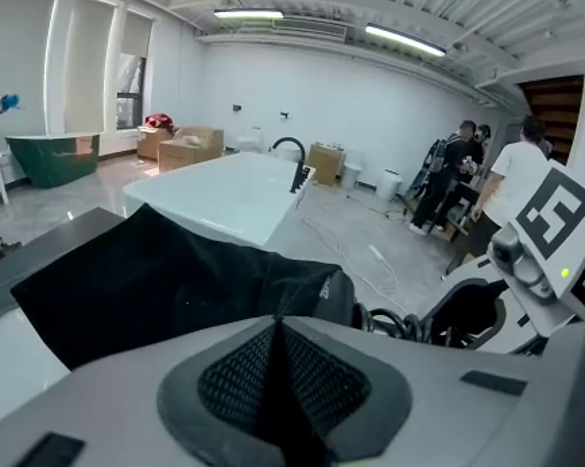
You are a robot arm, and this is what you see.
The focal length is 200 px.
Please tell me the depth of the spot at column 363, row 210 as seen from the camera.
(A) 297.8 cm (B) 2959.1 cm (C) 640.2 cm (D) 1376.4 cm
A

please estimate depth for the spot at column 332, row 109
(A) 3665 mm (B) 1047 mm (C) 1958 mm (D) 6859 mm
A

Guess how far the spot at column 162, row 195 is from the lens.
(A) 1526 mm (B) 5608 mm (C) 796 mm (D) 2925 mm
C

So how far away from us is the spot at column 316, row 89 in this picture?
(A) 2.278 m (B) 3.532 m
B

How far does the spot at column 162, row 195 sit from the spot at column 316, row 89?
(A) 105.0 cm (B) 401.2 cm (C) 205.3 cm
B

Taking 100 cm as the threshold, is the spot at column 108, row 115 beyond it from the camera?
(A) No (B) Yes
B

